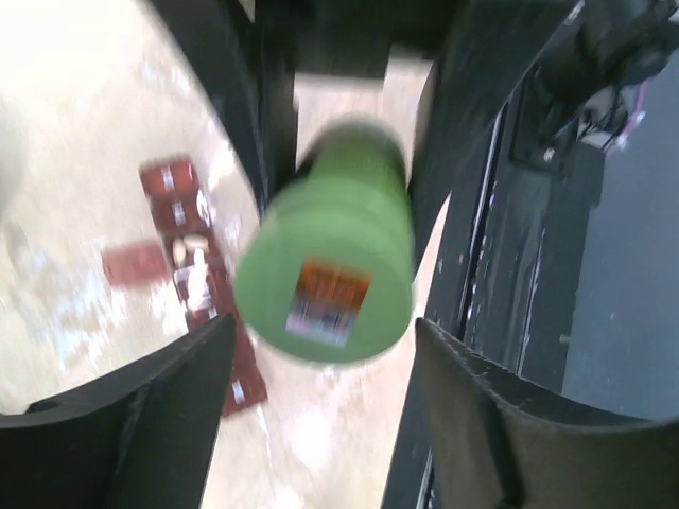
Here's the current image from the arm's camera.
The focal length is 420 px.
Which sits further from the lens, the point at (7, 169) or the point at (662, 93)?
the point at (662, 93)
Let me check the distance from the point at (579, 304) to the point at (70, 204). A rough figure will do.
~46 centimetres
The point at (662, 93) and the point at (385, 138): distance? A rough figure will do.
~48 centimetres
